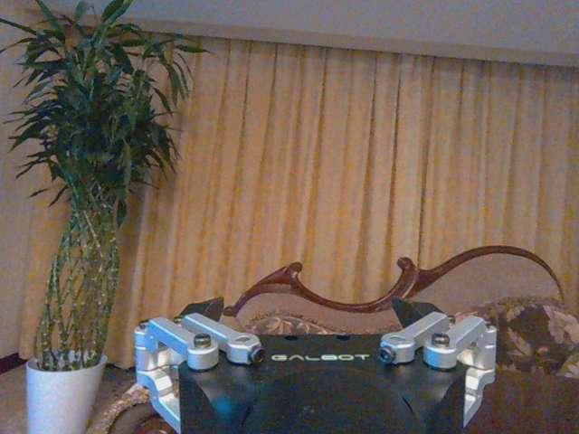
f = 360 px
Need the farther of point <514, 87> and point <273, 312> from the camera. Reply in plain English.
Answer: Out of point <514, 87> and point <273, 312>, the one further from the camera is point <514, 87>.
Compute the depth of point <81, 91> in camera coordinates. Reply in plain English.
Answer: Point <81, 91> is at a depth of 1.59 metres.
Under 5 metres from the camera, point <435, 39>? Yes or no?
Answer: Yes.
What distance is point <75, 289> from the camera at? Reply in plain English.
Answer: Point <75, 289> sits 1.80 metres from the camera.
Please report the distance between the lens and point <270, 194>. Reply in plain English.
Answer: Point <270, 194> sits 2.38 metres from the camera.
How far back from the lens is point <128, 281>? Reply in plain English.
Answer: From the viewpoint of this photo, point <128, 281> is 2.34 metres away.
